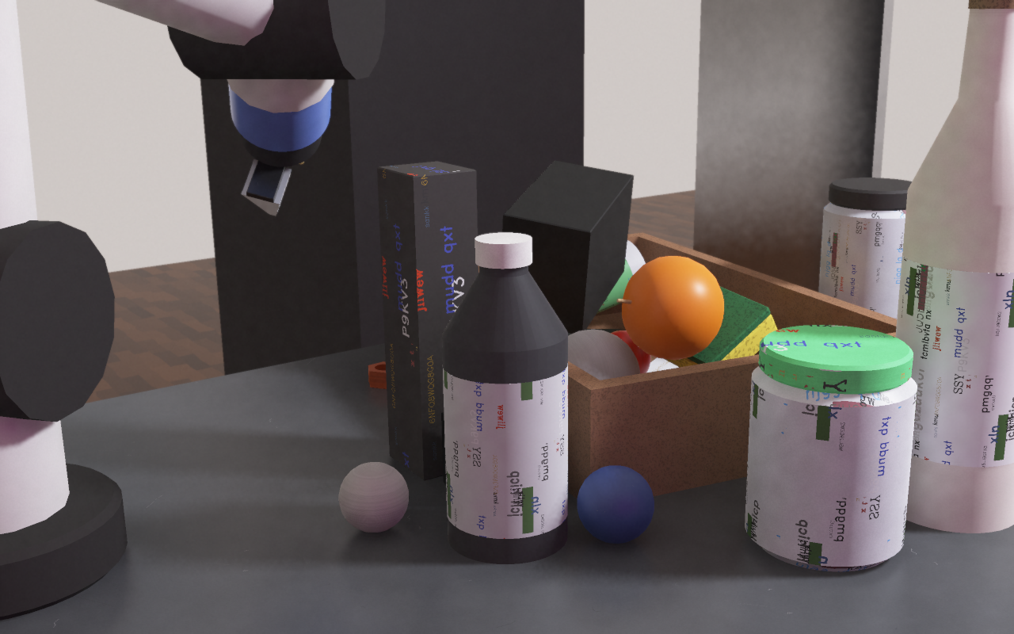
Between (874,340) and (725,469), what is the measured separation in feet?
0.473

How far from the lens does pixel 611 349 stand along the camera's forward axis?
779 mm

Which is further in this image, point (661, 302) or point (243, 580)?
point (661, 302)

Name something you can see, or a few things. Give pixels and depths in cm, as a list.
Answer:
- jar (830, 446): 57.9 cm
- ball (373, 497): 63.4 cm

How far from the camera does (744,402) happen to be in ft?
2.324

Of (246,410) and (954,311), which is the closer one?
(954,311)

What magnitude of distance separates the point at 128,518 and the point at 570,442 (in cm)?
26.6

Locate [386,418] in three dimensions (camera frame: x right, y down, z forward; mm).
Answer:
(-87, 73, 833)

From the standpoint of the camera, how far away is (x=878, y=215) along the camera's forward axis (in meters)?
0.854

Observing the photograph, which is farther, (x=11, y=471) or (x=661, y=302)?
(x=661, y=302)

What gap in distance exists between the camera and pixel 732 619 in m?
0.559

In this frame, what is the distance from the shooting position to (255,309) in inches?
90.95

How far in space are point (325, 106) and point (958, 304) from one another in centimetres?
44.4

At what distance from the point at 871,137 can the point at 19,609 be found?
2.267 meters

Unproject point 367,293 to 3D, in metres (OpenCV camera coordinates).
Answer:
(-0.234, -0.039, 1.924)

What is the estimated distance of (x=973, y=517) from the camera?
25.25 inches

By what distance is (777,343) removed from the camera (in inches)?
24.03

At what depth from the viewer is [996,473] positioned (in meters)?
0.635
